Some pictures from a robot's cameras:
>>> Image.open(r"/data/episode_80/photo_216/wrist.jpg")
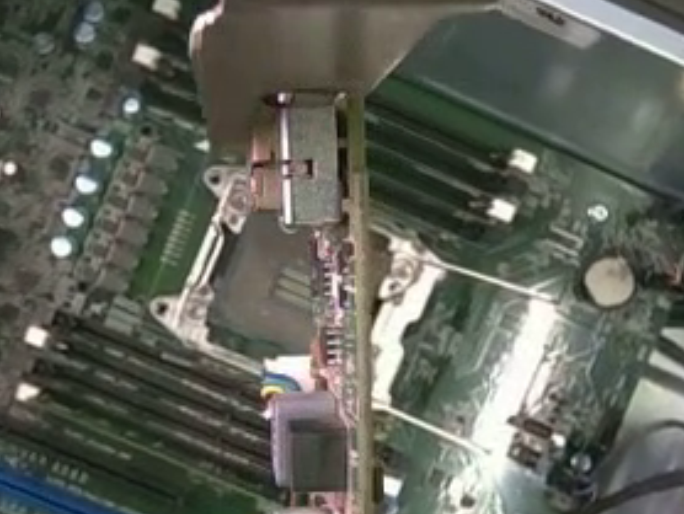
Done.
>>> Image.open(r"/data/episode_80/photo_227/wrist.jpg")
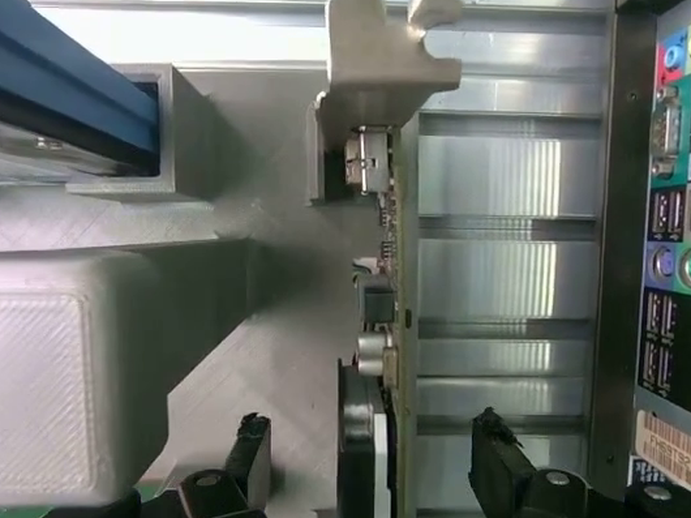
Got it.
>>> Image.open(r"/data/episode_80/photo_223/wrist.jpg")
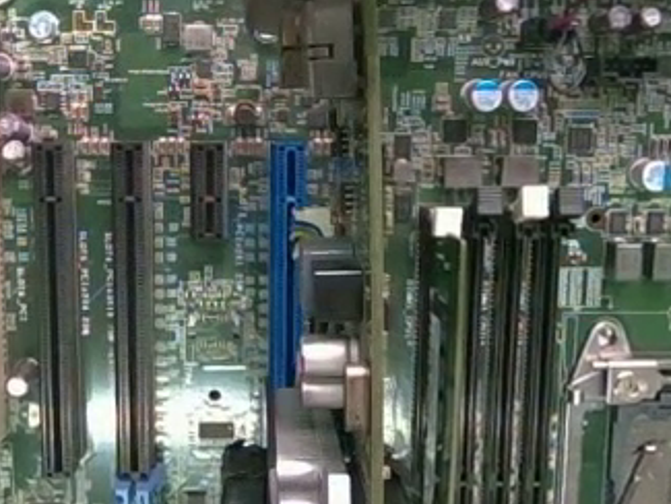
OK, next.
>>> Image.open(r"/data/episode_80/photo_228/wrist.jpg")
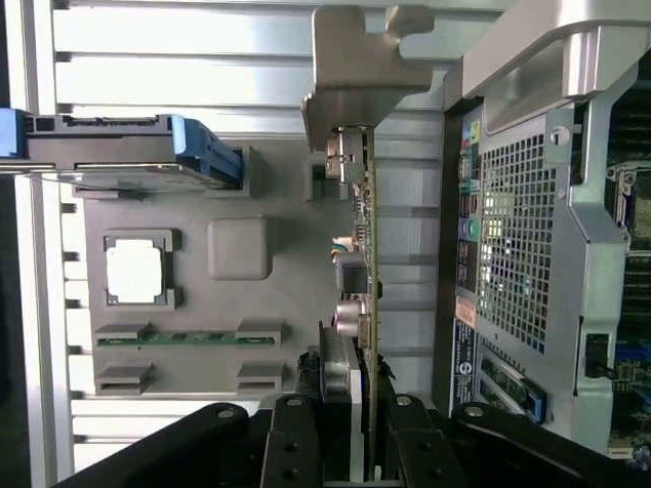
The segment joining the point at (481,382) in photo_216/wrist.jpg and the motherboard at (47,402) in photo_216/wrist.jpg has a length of 171 mm.
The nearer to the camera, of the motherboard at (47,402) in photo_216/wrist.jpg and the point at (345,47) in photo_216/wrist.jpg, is the point at (345,47) in photo_216/wrist.jpg.
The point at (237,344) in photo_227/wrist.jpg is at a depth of 196 mm.
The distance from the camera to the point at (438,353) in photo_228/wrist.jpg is 328 mm.
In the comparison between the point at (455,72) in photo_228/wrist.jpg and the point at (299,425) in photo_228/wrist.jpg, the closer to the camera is the point at (299,425) in photo_228/wrist.jpg.
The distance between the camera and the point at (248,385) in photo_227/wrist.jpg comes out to 197 mm.
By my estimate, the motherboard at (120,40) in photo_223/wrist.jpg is 204 mm from the camera.
